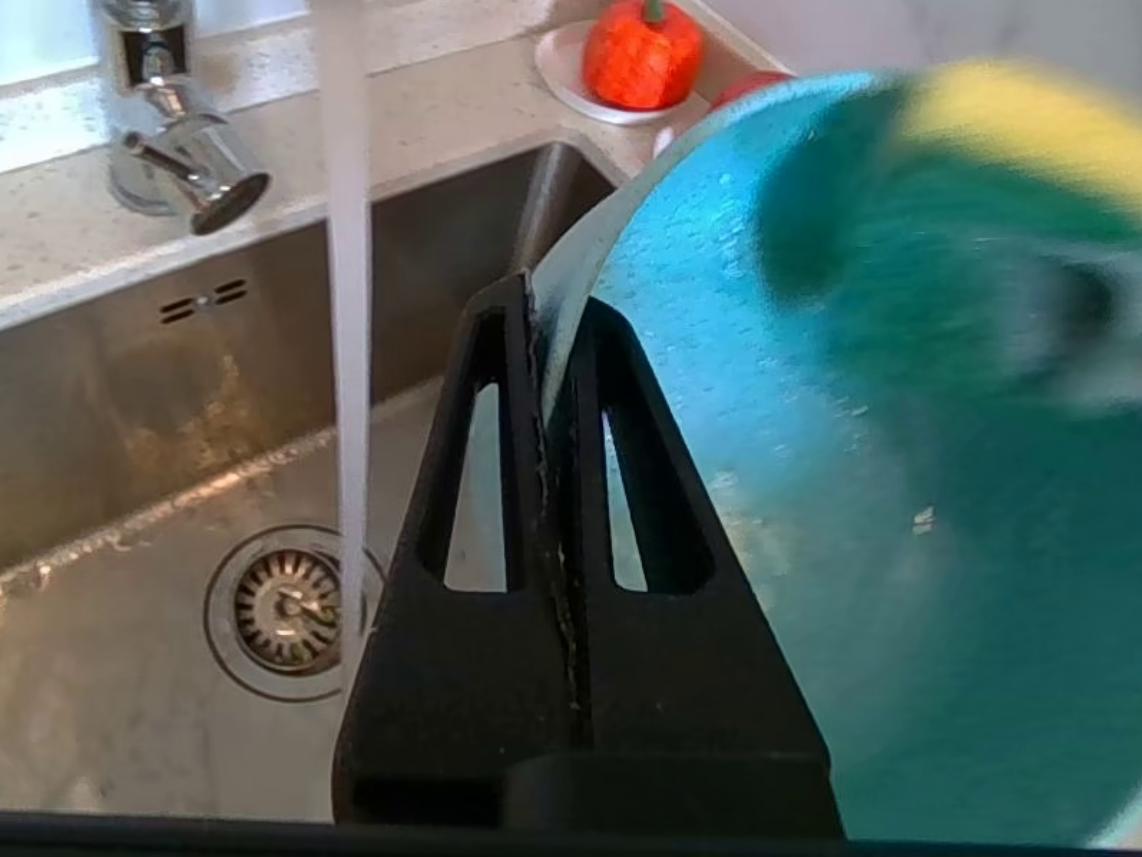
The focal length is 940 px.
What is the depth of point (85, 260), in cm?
45.1
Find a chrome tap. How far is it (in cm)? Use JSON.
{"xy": [185, 164], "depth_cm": 38.3}
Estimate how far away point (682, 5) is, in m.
0.589
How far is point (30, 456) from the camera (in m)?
0.508
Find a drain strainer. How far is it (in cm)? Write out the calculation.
Location: (274, 589)
Opposite edges: (272, 529), (272, 698)
Size in the image = 698 − 529 = 169 px
True size ≈ 10.8 cm
Distance = focal length × true size ÷ size in the image = 940 × 10.8 ÷ 169 = 60.1 cm
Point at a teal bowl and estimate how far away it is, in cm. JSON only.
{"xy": [980, 536], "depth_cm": 15.3}
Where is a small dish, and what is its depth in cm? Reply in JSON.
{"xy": [560, 45], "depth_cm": 59.6}
